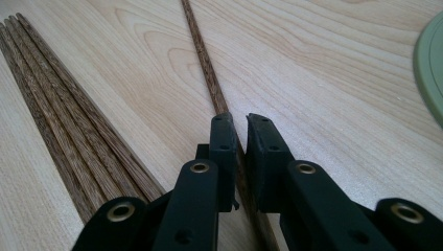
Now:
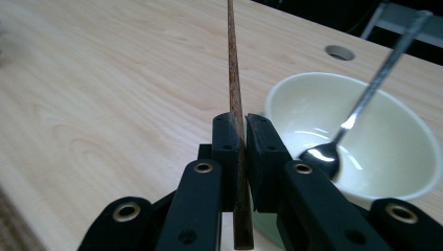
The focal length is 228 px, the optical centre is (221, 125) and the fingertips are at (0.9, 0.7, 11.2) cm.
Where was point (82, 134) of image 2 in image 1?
[180, 41]
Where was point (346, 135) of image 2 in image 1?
out of view
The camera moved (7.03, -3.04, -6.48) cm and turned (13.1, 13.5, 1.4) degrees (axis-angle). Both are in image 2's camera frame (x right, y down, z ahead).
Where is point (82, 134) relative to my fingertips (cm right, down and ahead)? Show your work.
In image 1: (180, 41)
Lens distortion: small
Without the rotation = (180, 41) rotated by (-13.1, -13.5, -1.4) degrees = (123, 95)
Disparity in x = 123 - 82 = 41 px
Pixels from centre = 123 - 221 = -98 px
Depth = (focal length * move right - pixels from centre * move ahead) / disparity = (228 * 7.03 - (-98) * (-6.48)) / 41 = (1602.84 - 635.04) / 41 = 967.8 / 41 = 23.6 cm
Right of the camera ≈ -14.6 cm
Down from the camera ≈ 0.9 cm
From the fingertips = (right, down, depth) - fingertips = (-14.6, 0.9, 23.6) - (0.9, 0.7, 11.2) = (-15.5, 0.2, 12.4) cm
Would closing now pinch that exact spot? no
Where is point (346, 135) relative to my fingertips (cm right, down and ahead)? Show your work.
In image 1: out of view, so can't triangulate
Depth by eye ≈ 21.8 cm
Right of the camera ≈ 12.1 cm
Down from the camera ≈ 1.0 cm
From the fingertips = (right, down, depth) - fingertips = (12.1, 1.0, 21.8) - (0.9, 0.7, 11.2) = (11.2, 0.3, 10.6) cm
Would closing now pinch that exact spot? no
